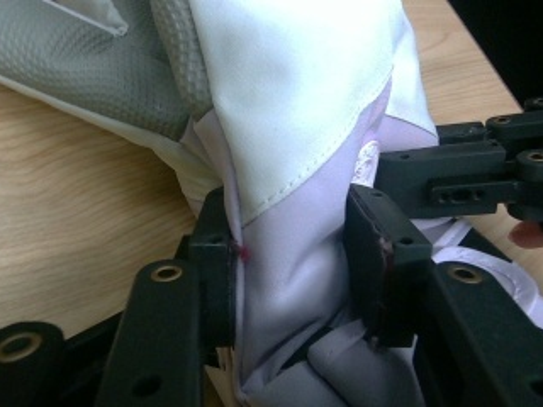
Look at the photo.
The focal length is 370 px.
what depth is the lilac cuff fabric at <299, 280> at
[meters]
0.081 m
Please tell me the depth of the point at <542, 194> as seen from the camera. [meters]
0.106 m
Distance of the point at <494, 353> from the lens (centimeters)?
5.0 cm
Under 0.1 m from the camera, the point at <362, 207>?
yes
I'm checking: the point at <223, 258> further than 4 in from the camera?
no
